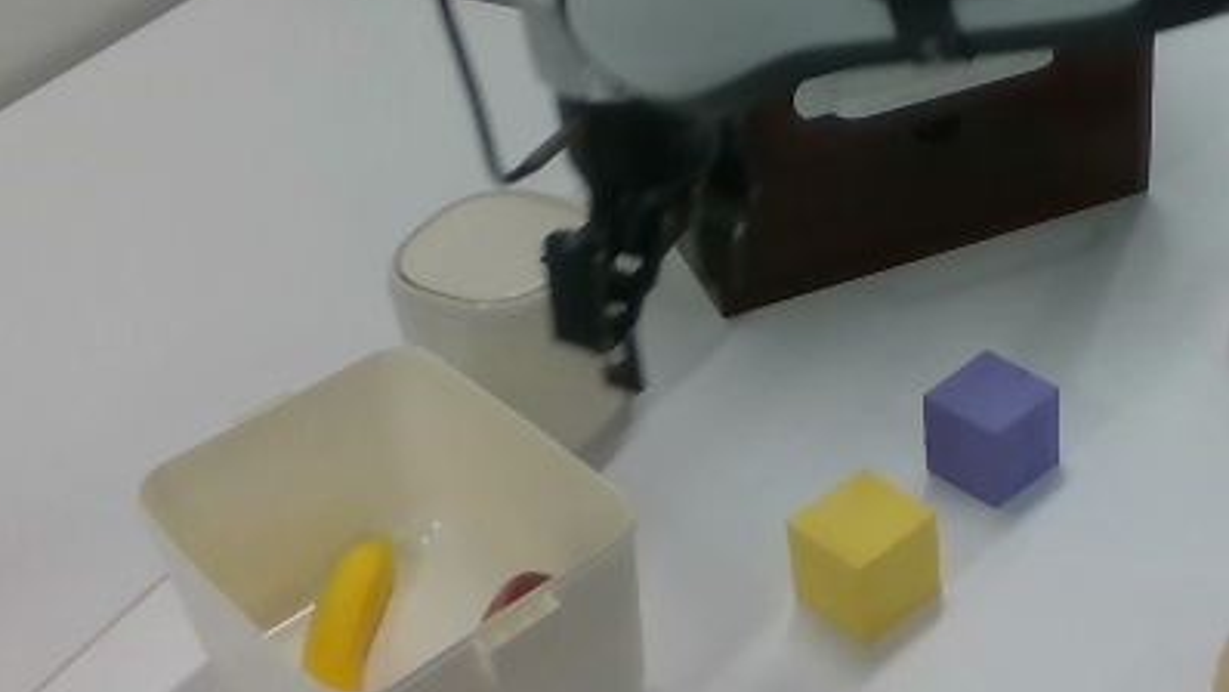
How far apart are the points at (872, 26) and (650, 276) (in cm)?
27.5
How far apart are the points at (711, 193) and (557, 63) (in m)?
0.13
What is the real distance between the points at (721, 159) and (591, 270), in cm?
13.9
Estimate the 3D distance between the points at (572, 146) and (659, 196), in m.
0.05
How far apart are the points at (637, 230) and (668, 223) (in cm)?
1.6
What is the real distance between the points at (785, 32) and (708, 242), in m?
0.33
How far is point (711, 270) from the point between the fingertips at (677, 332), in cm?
4.4
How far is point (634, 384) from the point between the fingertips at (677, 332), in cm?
5.0
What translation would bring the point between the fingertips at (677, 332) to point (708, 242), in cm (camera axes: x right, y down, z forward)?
1.5, -4.5, 1.5
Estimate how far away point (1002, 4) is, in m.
0.62
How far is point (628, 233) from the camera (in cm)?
87.0
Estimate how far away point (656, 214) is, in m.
0.88
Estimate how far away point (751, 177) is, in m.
0.96
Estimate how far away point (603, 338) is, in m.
0.87
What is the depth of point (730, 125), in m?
0.93
